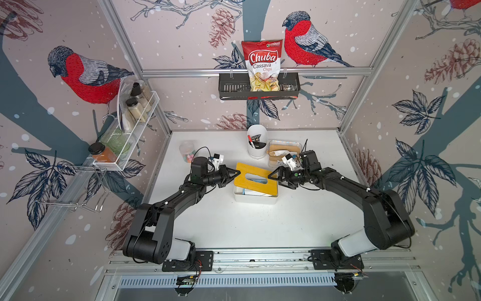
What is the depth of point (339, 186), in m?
0.57
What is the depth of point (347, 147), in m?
1.20
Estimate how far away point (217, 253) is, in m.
0.78
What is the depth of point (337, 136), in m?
1.21
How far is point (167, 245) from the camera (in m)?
0.46
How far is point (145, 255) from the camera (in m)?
0.42
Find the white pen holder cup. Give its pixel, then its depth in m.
(257, 134), 1.051 m
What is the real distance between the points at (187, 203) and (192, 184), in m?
0.10
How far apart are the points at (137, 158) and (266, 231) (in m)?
0.75
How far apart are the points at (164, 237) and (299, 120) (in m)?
1.06
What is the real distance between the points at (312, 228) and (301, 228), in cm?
5.4
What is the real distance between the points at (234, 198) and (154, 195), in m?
0.43
